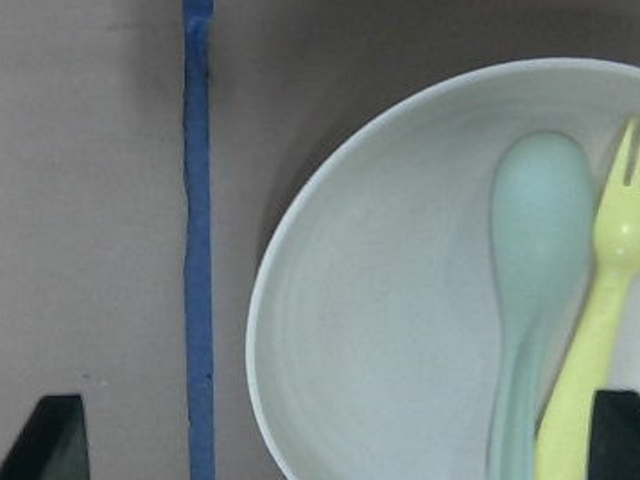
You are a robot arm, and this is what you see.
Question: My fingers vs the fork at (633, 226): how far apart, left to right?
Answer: 10.7 centimetres to the right

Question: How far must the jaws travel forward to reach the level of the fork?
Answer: approximately 13.2 centimetres

